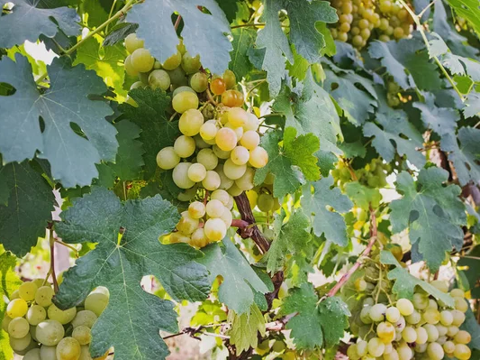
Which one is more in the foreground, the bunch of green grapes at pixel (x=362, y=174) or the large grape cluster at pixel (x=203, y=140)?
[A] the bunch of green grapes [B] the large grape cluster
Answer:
B
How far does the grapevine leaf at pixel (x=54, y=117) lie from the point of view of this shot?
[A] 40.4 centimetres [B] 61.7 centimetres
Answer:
B
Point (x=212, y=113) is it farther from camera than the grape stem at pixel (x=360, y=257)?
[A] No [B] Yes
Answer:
A
